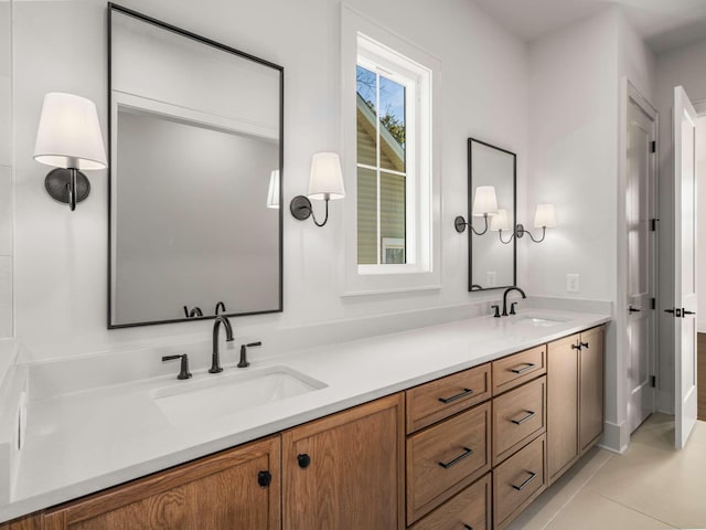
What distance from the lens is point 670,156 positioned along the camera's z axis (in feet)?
10.4

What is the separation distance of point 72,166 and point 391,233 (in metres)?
1.49

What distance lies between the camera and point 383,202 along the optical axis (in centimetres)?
216

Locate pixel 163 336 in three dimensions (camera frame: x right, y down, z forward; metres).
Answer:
(-0.64, 0.24, 1.34)

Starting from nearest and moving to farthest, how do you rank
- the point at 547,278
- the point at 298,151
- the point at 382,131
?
the point at 298,151 → the point at 382,131 → the point at 547,278

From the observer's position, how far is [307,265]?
67.9 inches

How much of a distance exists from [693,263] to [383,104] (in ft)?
8.23

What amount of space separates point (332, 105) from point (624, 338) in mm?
2368

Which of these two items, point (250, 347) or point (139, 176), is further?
point (250, 347)

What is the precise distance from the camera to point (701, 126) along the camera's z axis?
497 cm

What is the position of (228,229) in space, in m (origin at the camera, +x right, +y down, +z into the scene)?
(-0.46, -0.13, 1.49)

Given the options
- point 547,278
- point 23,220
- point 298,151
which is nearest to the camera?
point 23,220

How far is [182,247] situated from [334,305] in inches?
28.1

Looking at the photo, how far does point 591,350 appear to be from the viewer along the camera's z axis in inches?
94.7

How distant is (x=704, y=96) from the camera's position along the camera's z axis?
302cm

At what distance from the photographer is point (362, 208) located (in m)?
2.05

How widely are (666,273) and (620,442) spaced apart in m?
1.46

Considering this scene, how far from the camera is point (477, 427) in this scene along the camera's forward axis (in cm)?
156

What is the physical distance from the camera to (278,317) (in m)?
1.63

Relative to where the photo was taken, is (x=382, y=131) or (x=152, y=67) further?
(x=382, y=131)

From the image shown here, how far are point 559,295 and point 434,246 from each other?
120 centimetres

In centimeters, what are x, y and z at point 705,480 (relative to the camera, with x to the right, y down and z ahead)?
(193, 118, 220)

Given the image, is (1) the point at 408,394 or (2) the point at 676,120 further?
(2) the point at 676,120
